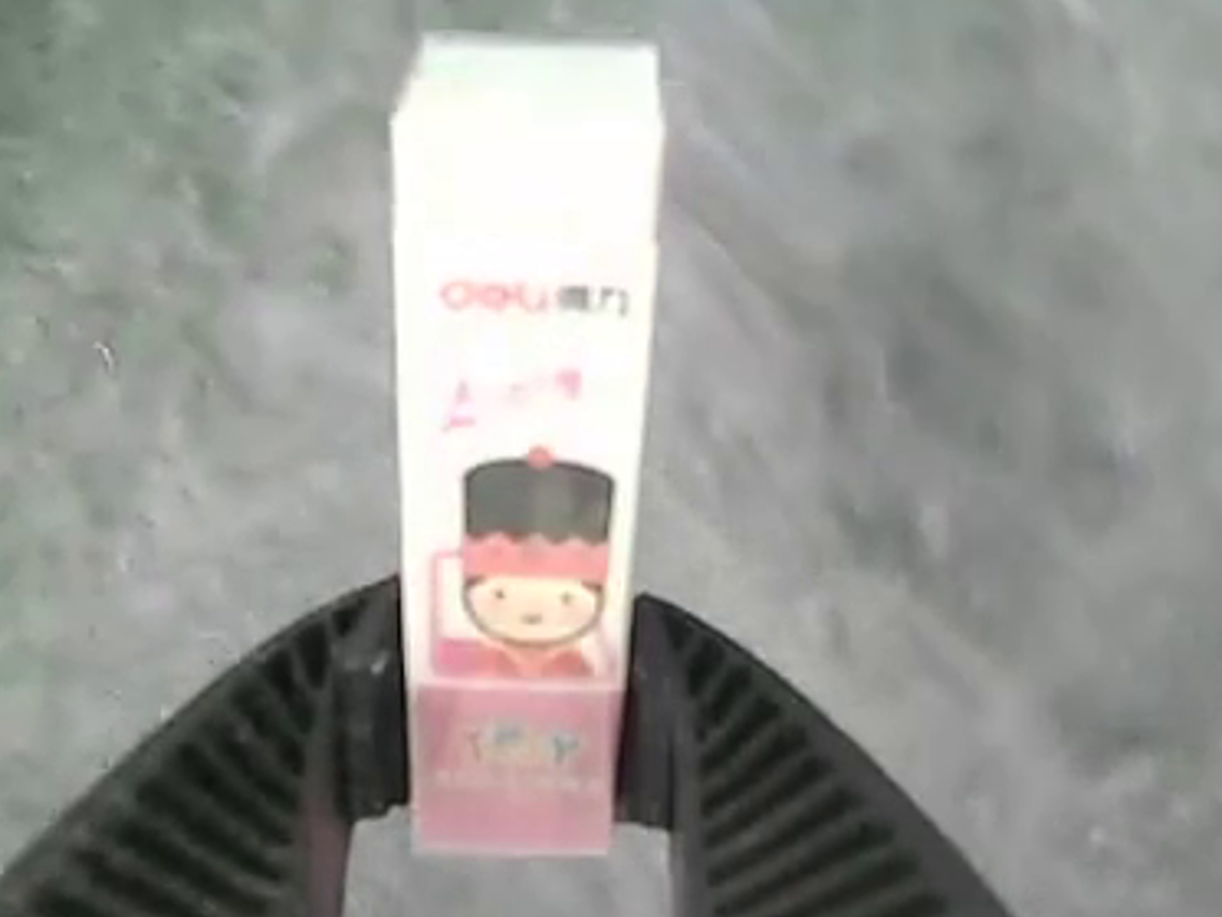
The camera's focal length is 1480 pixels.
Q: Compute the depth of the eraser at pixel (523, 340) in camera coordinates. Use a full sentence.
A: The estimated depth of the eraser at pixel (523, 340) from the camera is 4.1 in.
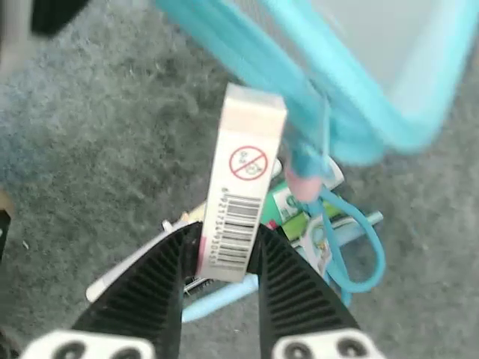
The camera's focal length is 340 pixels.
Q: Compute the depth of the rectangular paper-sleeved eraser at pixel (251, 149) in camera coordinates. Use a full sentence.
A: The estimated depth of the rectangular paper-sleeved eraser at pixel (251, 149) from the camera is 3.9 in.
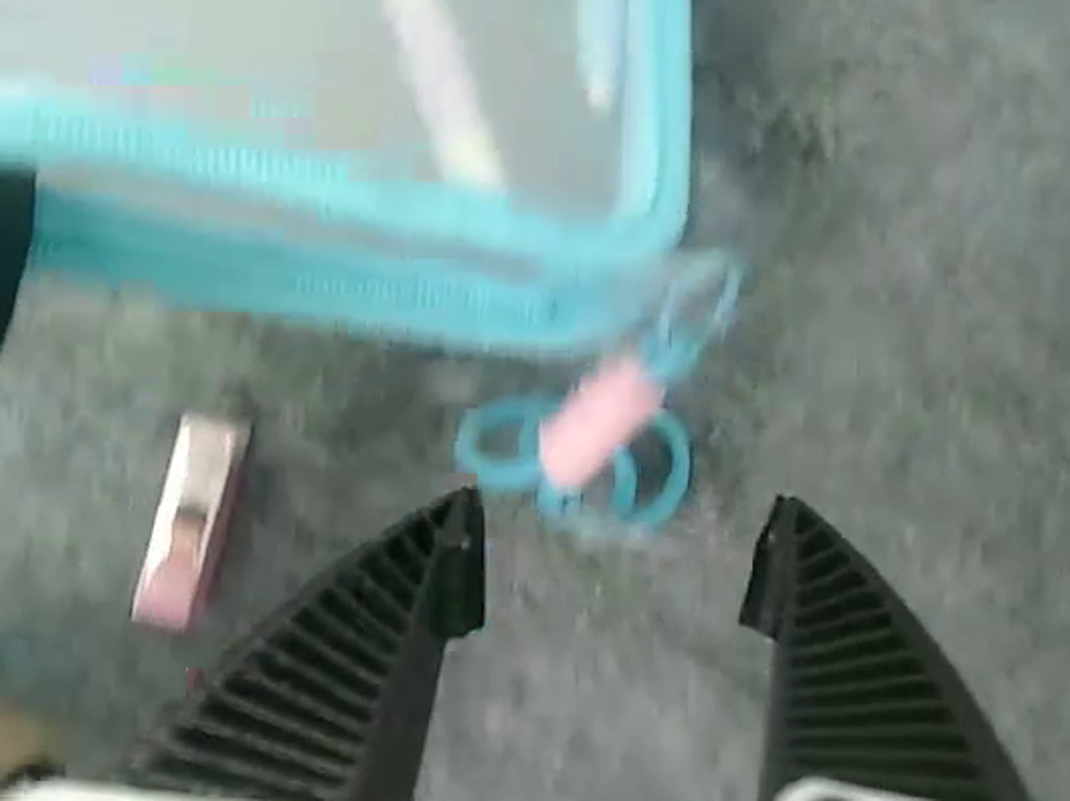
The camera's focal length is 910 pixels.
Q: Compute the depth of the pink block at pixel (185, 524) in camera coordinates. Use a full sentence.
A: The estimated depth of the pink block at pixel (185, 524) from the camera is 9.8 in.
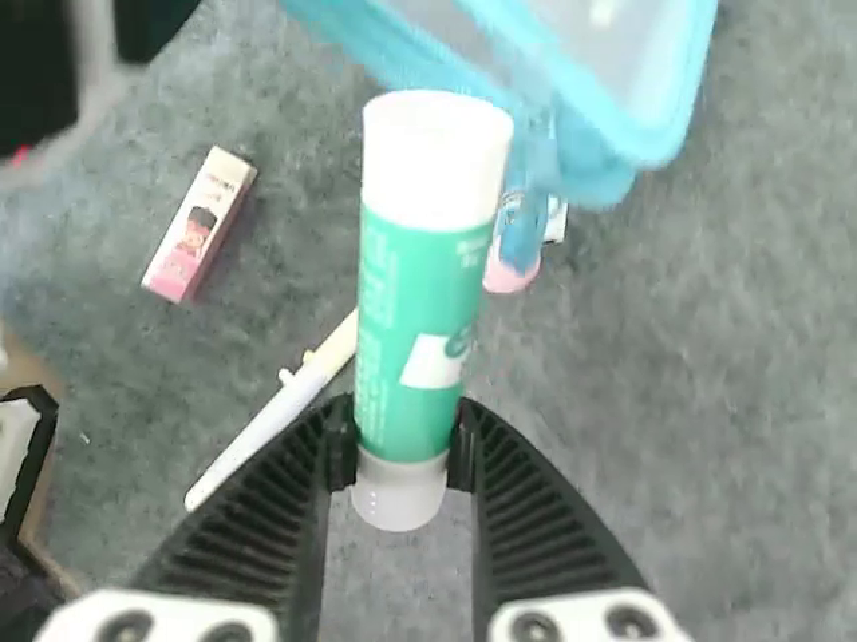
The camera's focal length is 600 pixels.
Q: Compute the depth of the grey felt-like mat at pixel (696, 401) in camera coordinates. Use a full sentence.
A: The estimated depth of the grey felt-like mat at pixel (696, 401) from the camera is 10.2 in.
